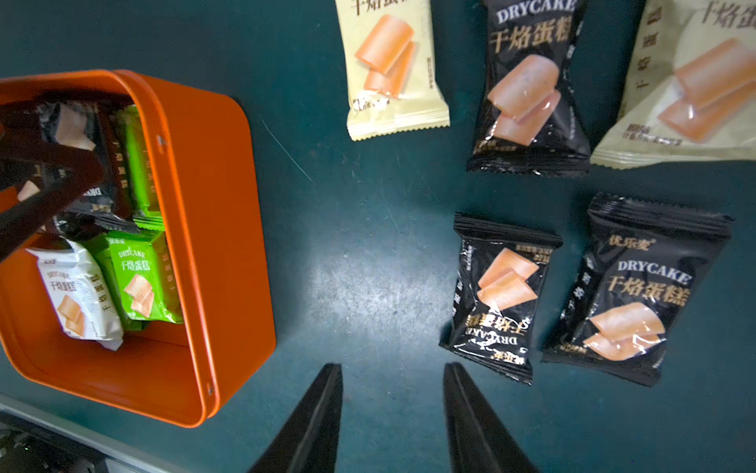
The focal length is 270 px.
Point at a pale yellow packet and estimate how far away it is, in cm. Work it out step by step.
Pixel: (387, 30)
Edges: (346, 70), (434, 61)
Apparent span = √((434 - 346)² + (70 - 61)²) = 88 px
Actual span ≈ 4.4 cm
Distance from the camera = focal length × actual span / apparent span = 270 × 4.4 / 88 = 13.5 cm
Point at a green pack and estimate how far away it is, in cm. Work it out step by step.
Pixel: (140, 255)
Edges: (135, 234), (154, 320)
Apparent span = √((154 - 135)² + (320 - 234)²) = 88 px
Actual span ≈ 5.9 cm
Distance from the camera = focal length × actual span / apparent span = 270 × 5.9 / 88 = 18.1 cm
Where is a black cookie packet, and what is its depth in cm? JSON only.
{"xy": [531, 138], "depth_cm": 11.8}
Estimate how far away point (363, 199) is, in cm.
16.4
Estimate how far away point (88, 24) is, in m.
0.190
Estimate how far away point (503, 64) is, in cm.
11.0
